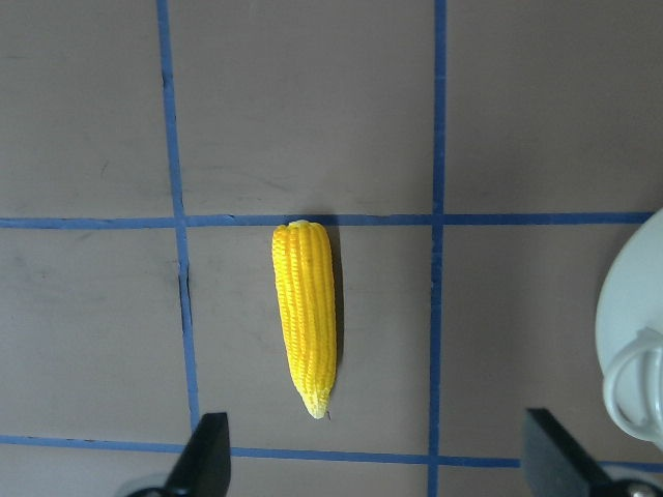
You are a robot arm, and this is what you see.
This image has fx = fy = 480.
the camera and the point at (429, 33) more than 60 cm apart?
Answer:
Nope
